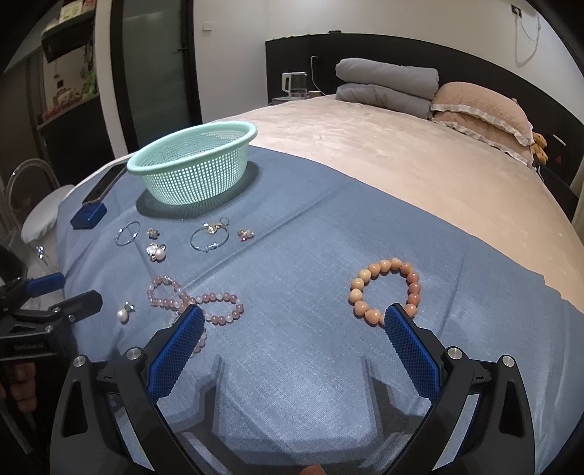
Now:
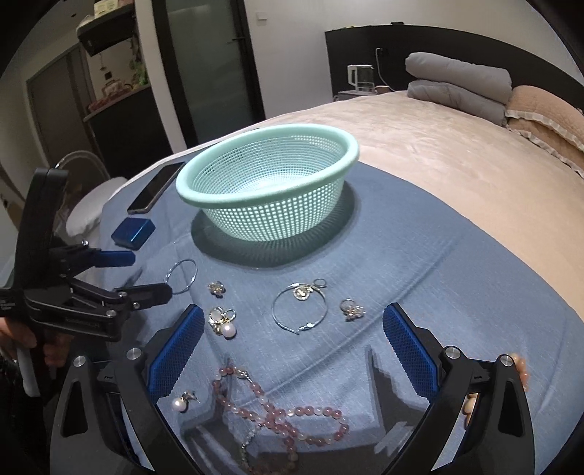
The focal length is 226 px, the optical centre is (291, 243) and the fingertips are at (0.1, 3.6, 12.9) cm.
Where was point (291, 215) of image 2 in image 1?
[204, 178]
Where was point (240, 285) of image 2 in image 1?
[170, 230]
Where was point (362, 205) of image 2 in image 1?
[262, 175]
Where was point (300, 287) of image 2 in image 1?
[211, 225]
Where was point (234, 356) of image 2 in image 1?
[163, 271]
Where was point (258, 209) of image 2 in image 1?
[181, 172]
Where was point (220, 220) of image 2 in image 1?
[156, 186]
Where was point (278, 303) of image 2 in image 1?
[195, 236]
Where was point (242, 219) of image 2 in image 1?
[171, 182]
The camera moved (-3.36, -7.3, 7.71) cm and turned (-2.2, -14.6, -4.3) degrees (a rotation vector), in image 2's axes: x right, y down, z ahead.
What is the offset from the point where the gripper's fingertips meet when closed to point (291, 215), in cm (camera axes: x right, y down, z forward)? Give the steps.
Match in image 1: (204, 178)
Lens distortion: too large to triangulate
Depth by eye: about 19.9 cm
Right of the camera = (x - centre x) * depth / focal length = (291 - 291) * 19.9 / 226 = 0.0 cm
Down from the camera = (y - centre y) * depth / focal length = (215 - 243) * 19.9 / 226 = -2.5 cm
Offset = (right, down, depth) - fingertips = (0.0, -2.5, 19.9) - (0.1, 3.6, 12.9) = (-0.1, -6.1, 7.0) cm
Would the fingertips close on that exact spot? no
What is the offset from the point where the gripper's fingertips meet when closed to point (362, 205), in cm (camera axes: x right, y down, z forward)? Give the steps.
Match in image 1: (262, 175)
Lens distortion: small
Without the rotation = (262, 175) rotated by (2.2, 14.6, 4.3) degrees = (325, 165)
Shift in y = 165 - 205 = -40 px
Pixels from centre = 165 - 243 = -78 px
Depth = (focal length * move down - pixels from centre * move ahead) / shift = (226 * (-7.3) - (-78) * 7.71) / (-40) = (-1649.8 - (-601.38)) / (-40) = -1048.42 / (-40) = 26.2 cm
Right of the camera: about 8.6 cm
Down from the camera: about -4.6 cm
Offset = (right, down, depth) - fingertips = (8.6, -4.6, 26.2) - (0.1, 3.6, 12.9) = (8.5, -8.2, 13.3) cm
Would the fingertips close on that exact spot? no
